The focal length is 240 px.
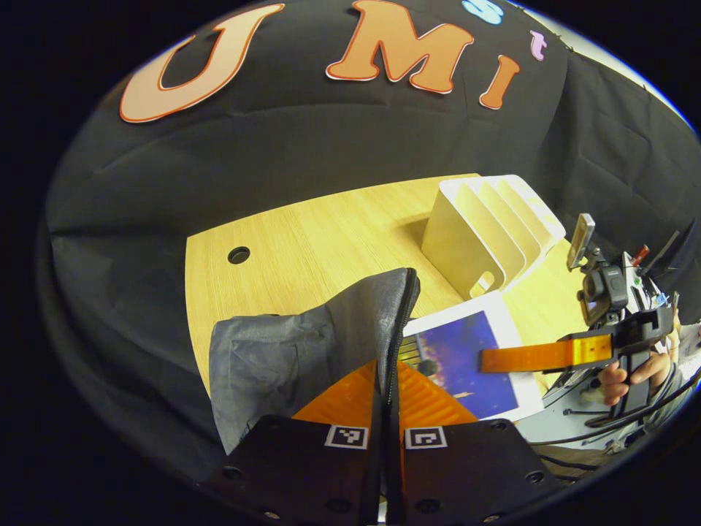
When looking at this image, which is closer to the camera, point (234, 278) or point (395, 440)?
point (395, 440)

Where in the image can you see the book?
(466, 358)

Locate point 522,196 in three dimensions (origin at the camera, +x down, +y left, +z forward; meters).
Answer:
(-0.201, -0.430, 0.454)

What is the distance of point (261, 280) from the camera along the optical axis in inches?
18.26

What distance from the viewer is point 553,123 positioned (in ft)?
2.08

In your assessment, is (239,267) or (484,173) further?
(484,173)

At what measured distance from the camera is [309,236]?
0.55m

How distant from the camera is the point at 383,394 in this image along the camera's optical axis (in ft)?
0.31

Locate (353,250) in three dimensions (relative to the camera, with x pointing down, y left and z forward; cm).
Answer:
(-3.1, -0.7, 52.4)

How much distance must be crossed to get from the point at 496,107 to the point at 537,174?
21.33 inches

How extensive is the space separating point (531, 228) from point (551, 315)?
260mm

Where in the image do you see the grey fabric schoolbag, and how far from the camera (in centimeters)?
[298,351], 33.4 centimeters

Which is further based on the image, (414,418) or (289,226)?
(289,226)

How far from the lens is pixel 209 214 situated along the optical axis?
0.52m

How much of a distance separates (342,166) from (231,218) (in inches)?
13.14

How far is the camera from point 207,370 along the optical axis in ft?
1.06

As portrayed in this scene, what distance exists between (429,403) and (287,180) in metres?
0.59

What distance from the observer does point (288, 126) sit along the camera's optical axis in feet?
1.38

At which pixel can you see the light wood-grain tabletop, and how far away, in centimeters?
[327, 241], 54.0 centimeters

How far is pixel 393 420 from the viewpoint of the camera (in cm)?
7.4
